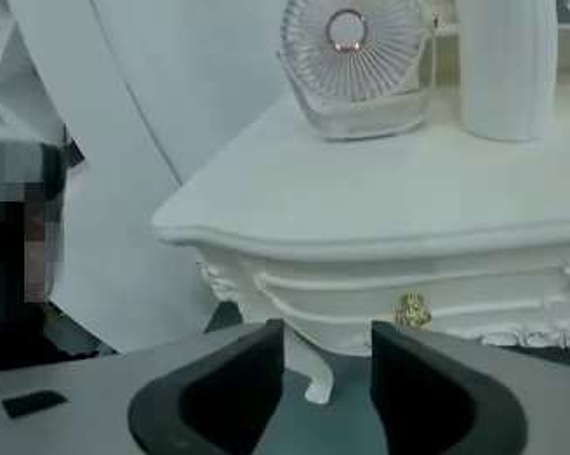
What's the depth to the spot at pixel (520,54)? A rough figure will do.

13 centimeters

quick check: the spot at pixel (136,96) or the spot at pixel (237,39) closer to cam?

The spot at pixel (237,39)

What's the distance to the spot at pixel (457,264) from the camera position? A rough figure will do.

17 centimeters

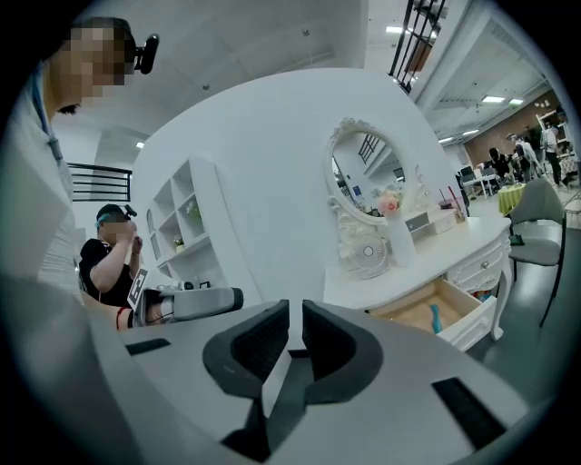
What's the depth to the spot at pixel (331,194)? A rough figure will do.

79 centimeters

What's the distance to the spot at pixel (288,282) from the camera position? A rough figure will do.

95 centimeters

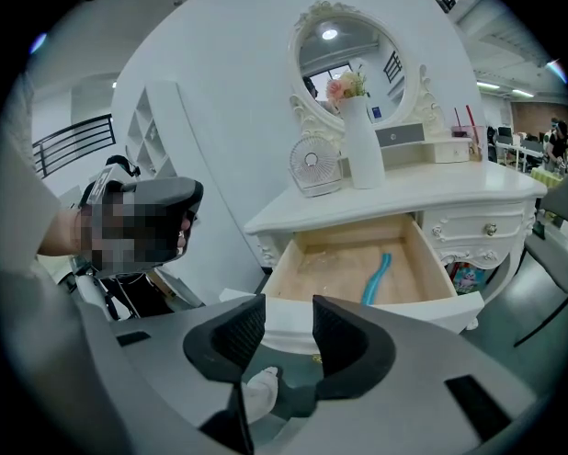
What's the depth to the teal strip at (378,278)? A rough figure will do.

26 centimeters

What's the distance to the drawer at (323,272) from the camera position? A rough figure will do.

34 centimeters

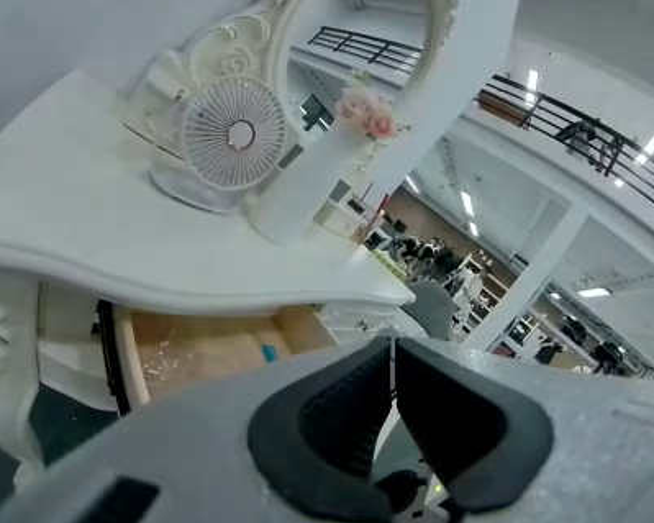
What's the depth to the spot at pixel (567,72)? A rough figure will do.

203 centimeters

What's the distance to the spot at pixel (433,76) from the camera position? A rough figure will do.

65 centimeters

